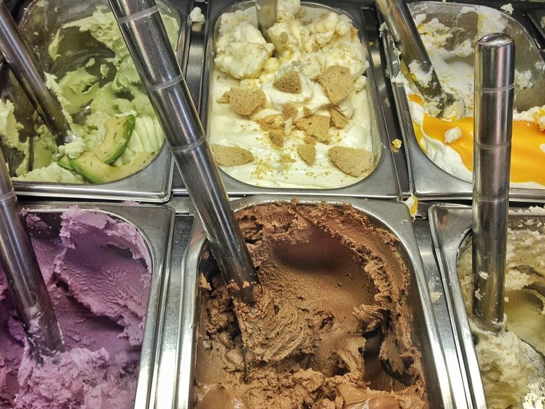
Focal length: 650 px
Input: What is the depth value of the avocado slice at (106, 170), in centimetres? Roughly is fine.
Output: 53cm
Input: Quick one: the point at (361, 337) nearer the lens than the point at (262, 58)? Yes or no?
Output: Yes
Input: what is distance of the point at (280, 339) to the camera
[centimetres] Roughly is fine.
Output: 44cm
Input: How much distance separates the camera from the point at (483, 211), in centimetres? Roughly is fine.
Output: 41cm
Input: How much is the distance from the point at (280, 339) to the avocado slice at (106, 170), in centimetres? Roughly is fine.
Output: 20cm
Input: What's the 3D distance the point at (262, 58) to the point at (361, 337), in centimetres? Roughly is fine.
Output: 27cm
